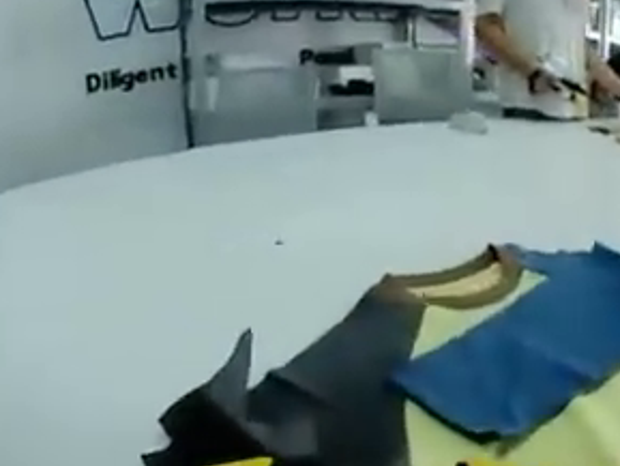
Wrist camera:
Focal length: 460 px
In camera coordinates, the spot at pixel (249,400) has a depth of 26 centimeters.
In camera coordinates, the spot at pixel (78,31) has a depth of 211 centimeters.
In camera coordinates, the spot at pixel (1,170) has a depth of 211 centimeters.
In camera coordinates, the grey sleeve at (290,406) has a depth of 25 centimeters.
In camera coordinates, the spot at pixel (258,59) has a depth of 259 centimeters.
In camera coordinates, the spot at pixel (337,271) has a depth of 42 centimeters.
